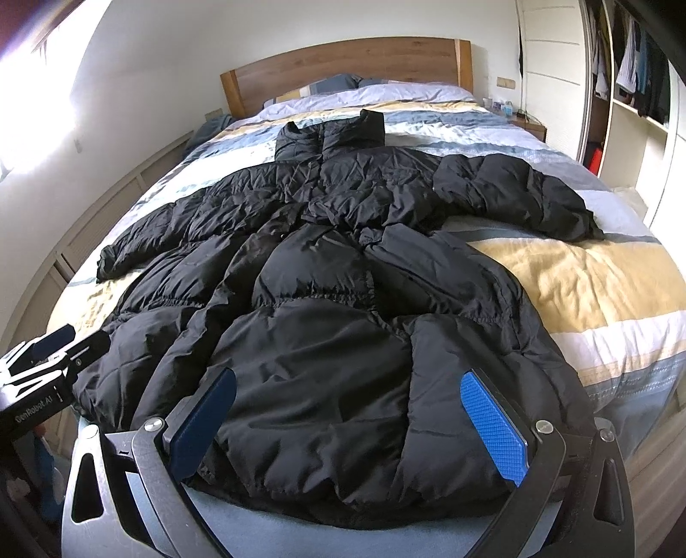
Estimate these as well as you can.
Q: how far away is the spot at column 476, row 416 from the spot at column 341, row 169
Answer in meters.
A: 0.503
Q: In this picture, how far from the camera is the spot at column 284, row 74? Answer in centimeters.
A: 136.5
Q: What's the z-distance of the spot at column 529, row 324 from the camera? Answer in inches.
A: 7.8
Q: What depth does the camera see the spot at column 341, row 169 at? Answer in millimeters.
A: 491
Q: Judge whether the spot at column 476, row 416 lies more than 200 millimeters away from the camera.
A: no
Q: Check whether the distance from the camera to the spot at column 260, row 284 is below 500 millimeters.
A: yes
